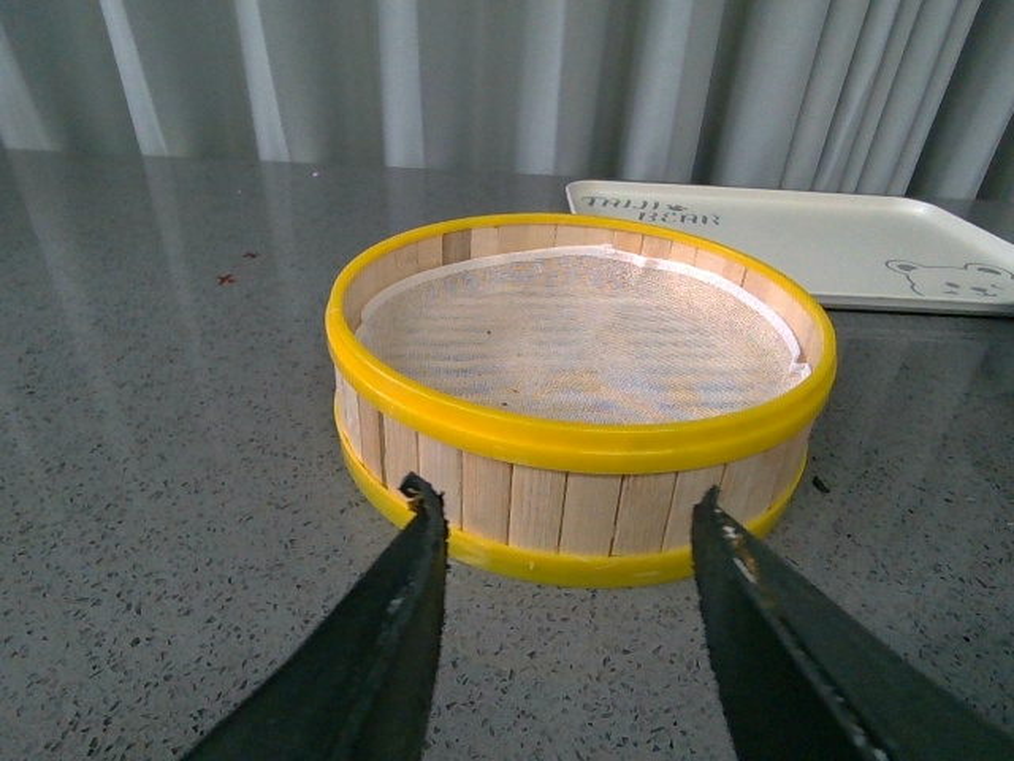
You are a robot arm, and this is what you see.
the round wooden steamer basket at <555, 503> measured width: 17.0 centimeters
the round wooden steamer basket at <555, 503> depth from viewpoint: 20.3 centimeters
